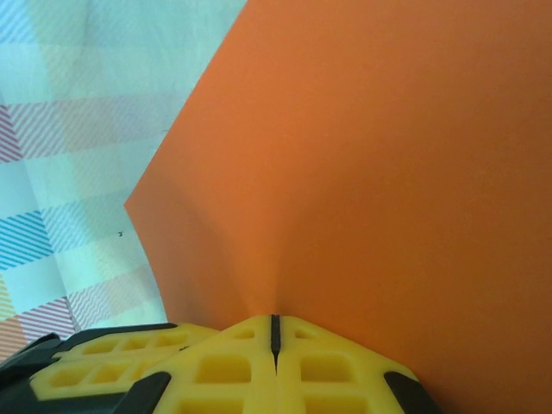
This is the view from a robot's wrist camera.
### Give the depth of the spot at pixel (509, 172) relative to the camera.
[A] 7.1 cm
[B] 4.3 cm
B

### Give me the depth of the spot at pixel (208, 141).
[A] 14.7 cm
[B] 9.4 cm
B

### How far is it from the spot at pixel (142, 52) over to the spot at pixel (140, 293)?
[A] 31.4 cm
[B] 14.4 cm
B

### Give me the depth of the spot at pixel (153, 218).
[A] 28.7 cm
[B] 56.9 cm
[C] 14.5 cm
C

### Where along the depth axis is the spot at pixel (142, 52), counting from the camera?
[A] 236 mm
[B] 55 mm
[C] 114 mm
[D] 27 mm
C

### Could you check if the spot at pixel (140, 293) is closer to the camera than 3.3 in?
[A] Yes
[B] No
B

